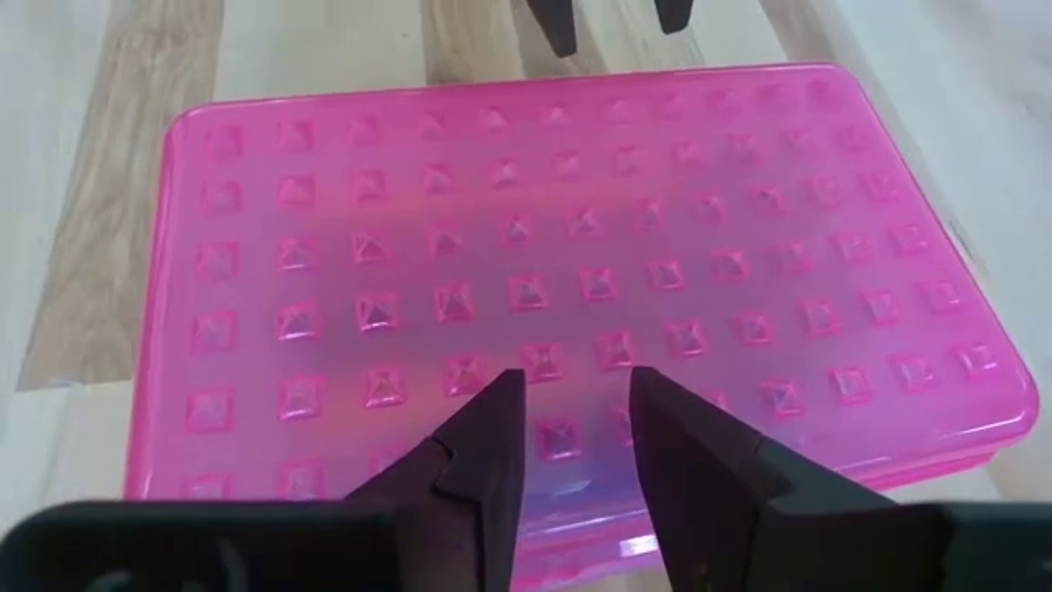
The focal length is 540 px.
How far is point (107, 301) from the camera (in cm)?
17.4
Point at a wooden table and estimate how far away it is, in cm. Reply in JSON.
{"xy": [99, 198], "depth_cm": 18.9}
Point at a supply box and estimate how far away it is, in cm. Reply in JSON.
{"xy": [559, 280], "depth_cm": 12.9}
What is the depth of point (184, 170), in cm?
13.2
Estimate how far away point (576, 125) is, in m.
0.149
